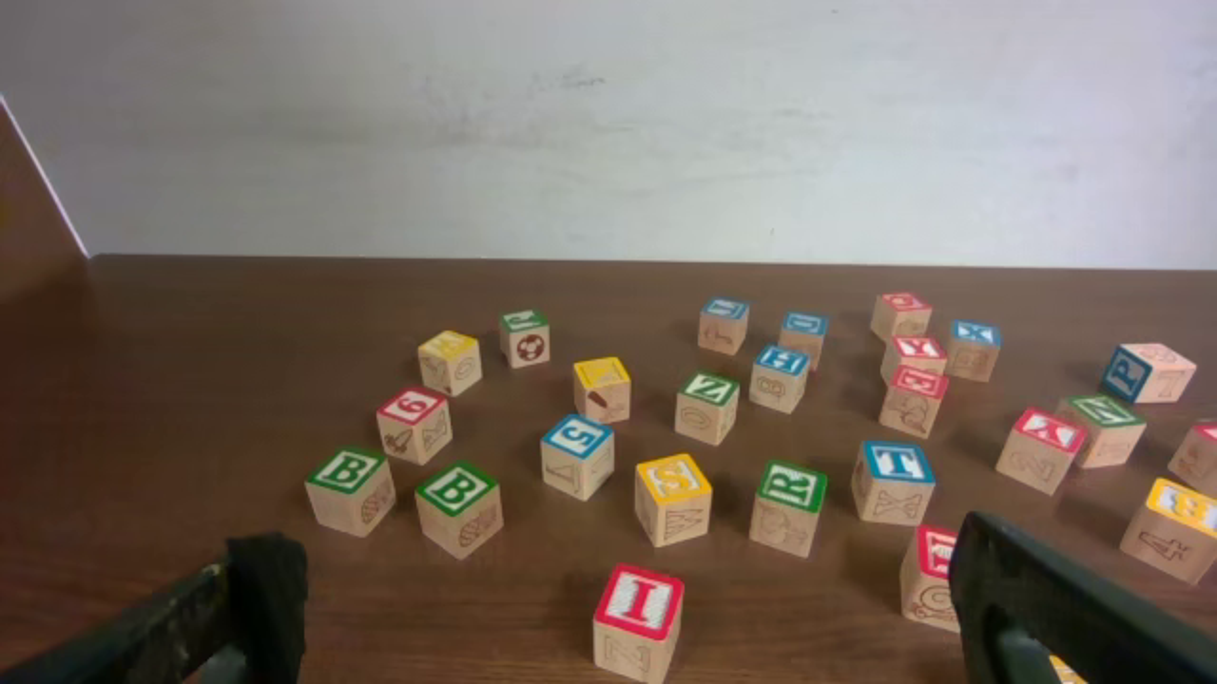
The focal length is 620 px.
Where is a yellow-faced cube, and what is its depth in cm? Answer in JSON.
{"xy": [449, 358], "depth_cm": 41.5}
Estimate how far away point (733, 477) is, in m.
0.357
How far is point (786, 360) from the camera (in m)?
0.408
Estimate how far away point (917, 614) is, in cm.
27.4
